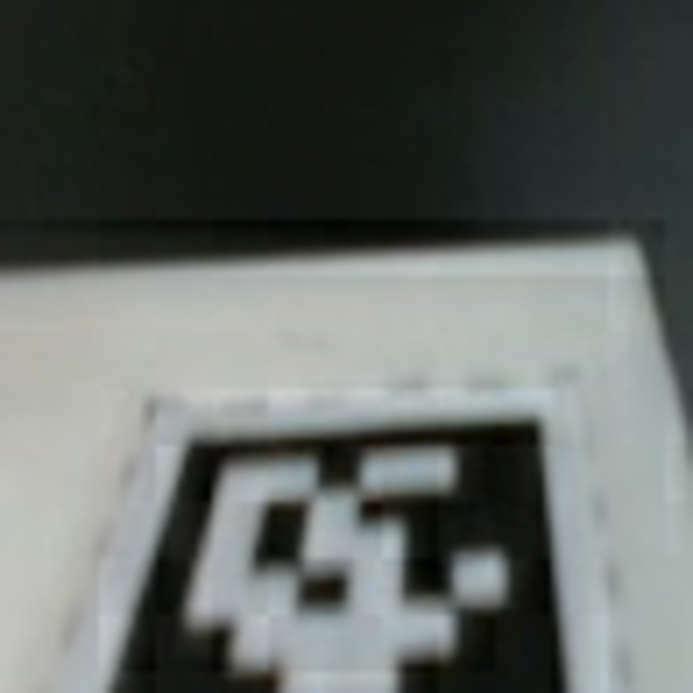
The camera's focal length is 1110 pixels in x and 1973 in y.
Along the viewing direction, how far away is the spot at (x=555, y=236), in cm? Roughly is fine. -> 13
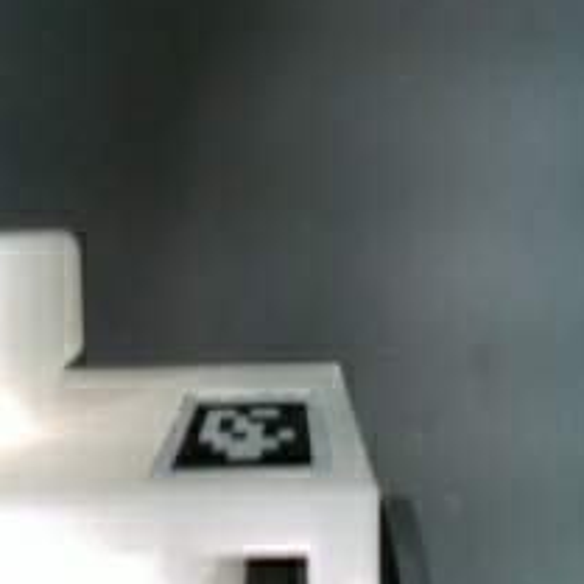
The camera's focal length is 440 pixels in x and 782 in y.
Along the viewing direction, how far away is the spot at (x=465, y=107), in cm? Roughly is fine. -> 16
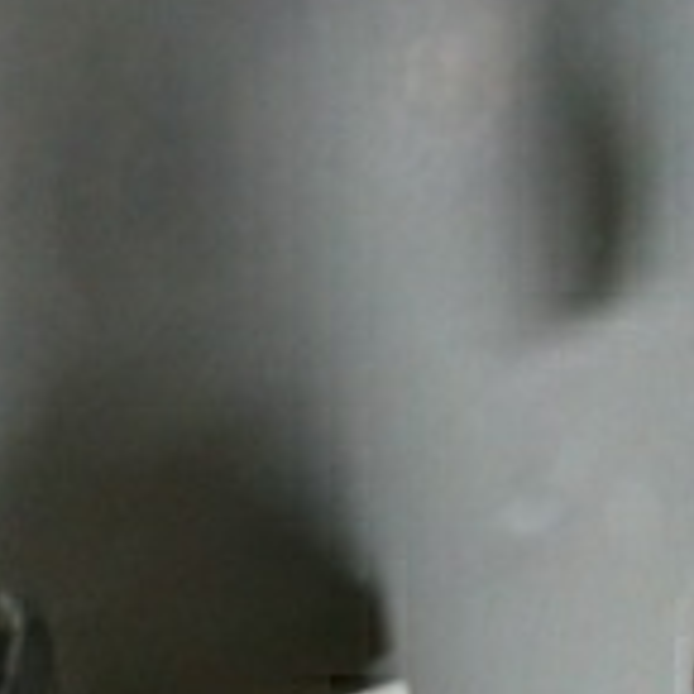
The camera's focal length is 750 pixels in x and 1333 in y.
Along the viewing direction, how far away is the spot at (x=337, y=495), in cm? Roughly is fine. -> 10
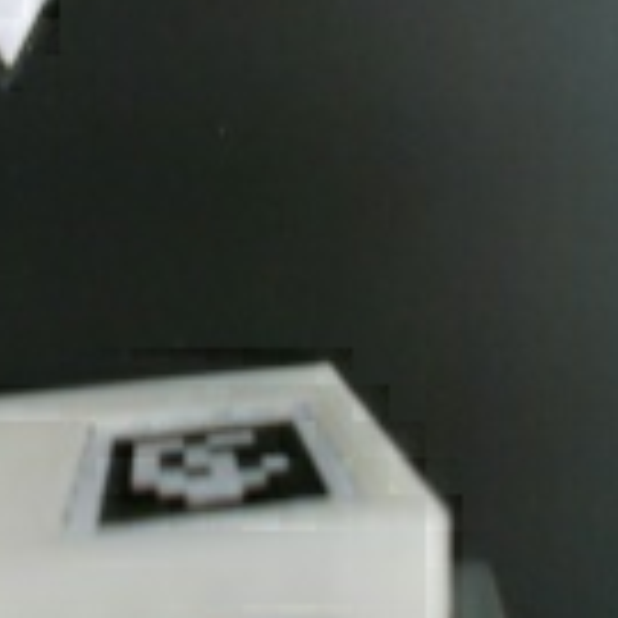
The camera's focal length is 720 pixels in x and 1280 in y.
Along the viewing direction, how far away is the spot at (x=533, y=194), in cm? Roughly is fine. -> 11
